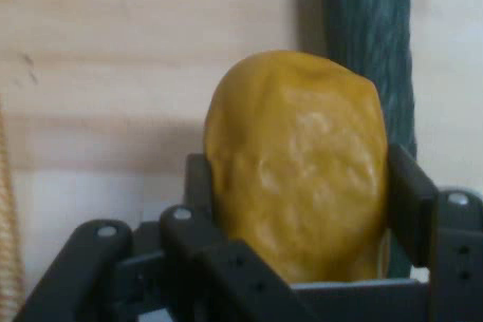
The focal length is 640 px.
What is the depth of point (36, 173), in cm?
27.7
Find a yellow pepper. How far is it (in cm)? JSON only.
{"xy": [296, 136], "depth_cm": 16.0}
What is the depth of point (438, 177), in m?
0.287
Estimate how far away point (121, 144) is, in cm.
28.2
